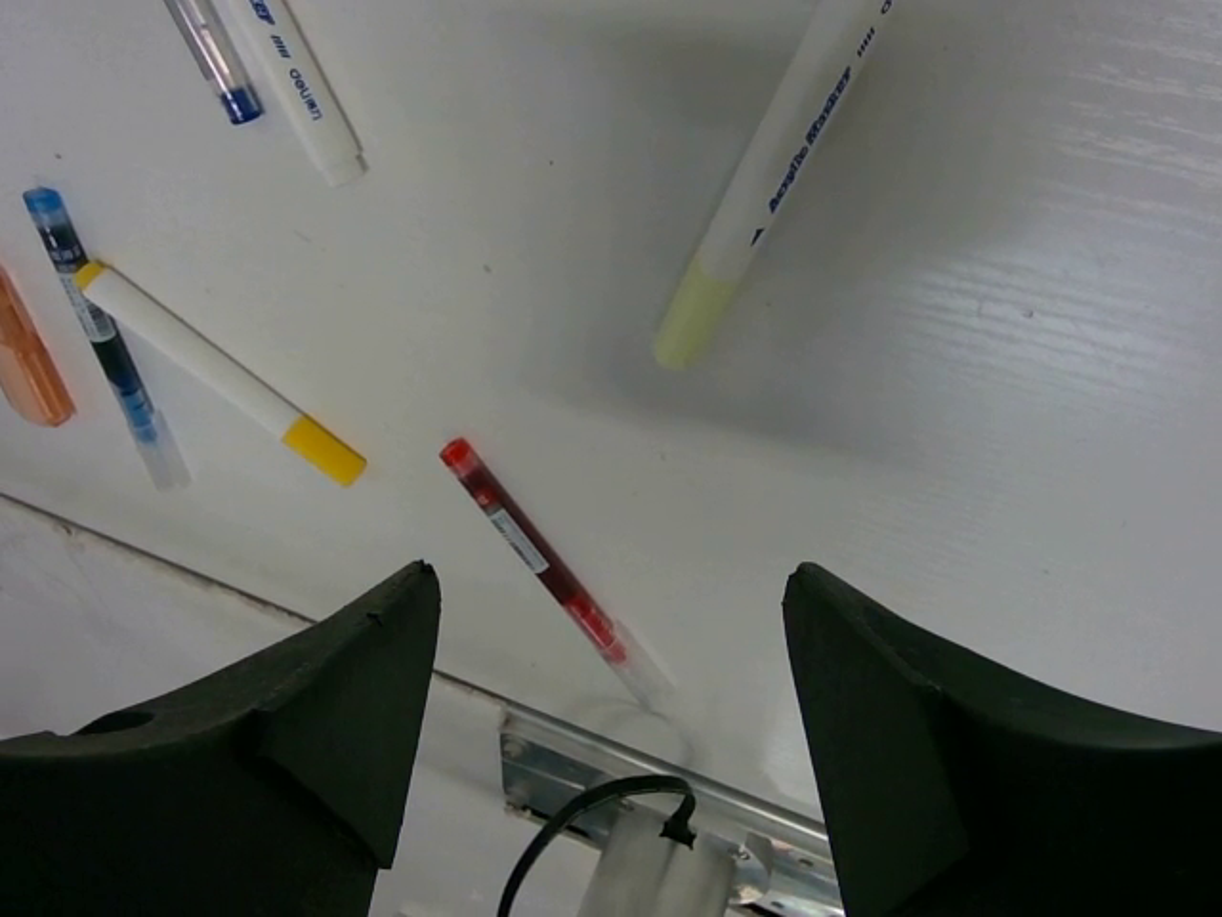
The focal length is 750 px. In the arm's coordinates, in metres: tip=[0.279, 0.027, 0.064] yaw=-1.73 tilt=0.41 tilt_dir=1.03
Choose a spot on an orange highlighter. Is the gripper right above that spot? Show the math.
Orange highlighter: at (31, 383)
Where the gripper would land: (721, 368)
Error right in the picture: about -0.303 m
Error up in the picture: about -0.071 m
Picture right, in the arm's axes = (cos(yaw), sin(yaw)) = (cos(-1.73), sin(-1.73)) = (-0.159, -0.987)
Picture up, in the arm's axes = (-sin(yaw), cos(yaw)) = (0.987, -0.159)
Move = error right * picture right + error up * picture up = -0.303 * (-0.159, -0.987) + (-0.071) * (0.987, -0.159) = (-0.022, 0.310) m
New position = tip + move = (0.279, 0.027) + (-0.022, 0.310) = (0.257, 0.337) m
Length of the move = sqrt((-0.022)^2 + 0.310^2) = 0.311 m
Lined up (within 0.02 m)? 0.311 >= 0.02, so no
